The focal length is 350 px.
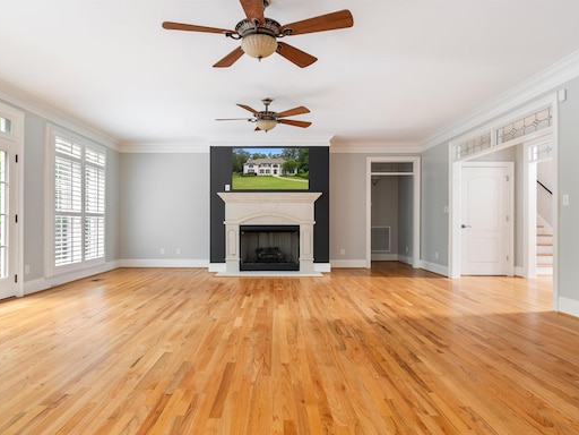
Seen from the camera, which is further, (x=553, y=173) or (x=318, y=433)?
(x=553, y=173)

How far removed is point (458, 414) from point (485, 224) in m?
5.91

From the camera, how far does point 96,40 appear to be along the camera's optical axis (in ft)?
10.6

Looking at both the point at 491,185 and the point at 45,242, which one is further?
the point at 491,185

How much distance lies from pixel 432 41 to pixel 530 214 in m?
4.72

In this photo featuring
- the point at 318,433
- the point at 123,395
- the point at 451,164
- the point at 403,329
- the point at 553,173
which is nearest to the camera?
the point at 318,433

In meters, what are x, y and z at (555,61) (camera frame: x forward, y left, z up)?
(3.91, -2.82, 1.65)

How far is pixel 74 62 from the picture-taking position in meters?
3.69

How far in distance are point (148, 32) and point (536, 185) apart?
7.53 meters

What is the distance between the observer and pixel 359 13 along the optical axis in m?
2.89

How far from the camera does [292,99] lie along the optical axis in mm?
4929

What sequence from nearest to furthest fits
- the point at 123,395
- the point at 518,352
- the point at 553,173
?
the point at 123,395, the point at 518,352, the point at 553,173

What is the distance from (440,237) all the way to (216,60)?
524 centimetres

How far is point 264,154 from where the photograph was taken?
6.97 m

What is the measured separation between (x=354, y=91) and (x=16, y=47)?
12.2 ft

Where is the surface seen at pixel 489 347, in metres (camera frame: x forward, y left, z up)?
(2.85, -1.55, -1.01)

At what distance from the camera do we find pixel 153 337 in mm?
2929

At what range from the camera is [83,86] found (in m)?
4.36

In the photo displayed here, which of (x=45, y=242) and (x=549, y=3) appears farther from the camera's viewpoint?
(x=45, y=242)

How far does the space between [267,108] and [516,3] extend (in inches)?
121

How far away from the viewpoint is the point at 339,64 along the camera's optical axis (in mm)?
3826

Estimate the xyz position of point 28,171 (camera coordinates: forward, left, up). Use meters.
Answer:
(4.74, 3.62, 0.64)

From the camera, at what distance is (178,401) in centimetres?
187
